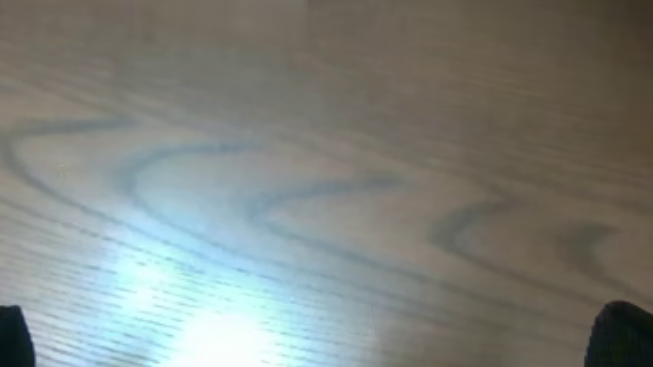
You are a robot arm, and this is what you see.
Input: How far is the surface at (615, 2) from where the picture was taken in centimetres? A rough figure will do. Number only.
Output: 41
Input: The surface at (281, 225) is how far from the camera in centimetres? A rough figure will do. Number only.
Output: 43
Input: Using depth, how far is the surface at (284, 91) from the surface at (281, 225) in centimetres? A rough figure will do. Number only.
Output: 10
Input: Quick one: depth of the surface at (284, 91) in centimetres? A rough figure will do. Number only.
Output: 42
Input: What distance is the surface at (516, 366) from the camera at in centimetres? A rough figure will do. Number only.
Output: 44
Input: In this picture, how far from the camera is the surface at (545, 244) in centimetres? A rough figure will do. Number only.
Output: 43
